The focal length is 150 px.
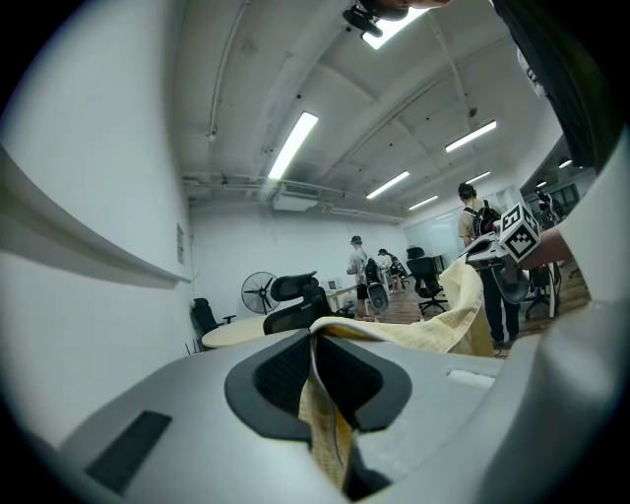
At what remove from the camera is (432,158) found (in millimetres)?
3570

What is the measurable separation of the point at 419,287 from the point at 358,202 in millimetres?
3707

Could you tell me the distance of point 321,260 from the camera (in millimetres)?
4090

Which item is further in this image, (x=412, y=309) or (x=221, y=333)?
(x=412, y=309)

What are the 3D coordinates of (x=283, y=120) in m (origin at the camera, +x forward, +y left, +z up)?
(1.817, 0.492, 2.013)

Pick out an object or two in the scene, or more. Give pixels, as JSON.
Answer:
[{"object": "cloth", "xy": [324, 414]}]

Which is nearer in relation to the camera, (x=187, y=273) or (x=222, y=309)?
(x=187, y=273)

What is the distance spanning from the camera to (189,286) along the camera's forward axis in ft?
6.987

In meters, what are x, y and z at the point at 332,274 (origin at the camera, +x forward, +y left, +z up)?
(4.164, -0.477, -0.621)

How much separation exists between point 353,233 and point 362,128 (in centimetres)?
339.5

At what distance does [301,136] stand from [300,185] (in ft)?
4.881

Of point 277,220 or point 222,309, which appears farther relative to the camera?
point 277,220

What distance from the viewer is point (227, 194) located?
295.0 cm

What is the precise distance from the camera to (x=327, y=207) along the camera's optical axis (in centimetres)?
399.9

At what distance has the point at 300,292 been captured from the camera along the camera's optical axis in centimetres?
90.2

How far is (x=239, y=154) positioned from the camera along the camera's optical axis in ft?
6.958

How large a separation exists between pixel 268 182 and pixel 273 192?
12.90 inches

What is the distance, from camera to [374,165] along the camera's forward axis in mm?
3749
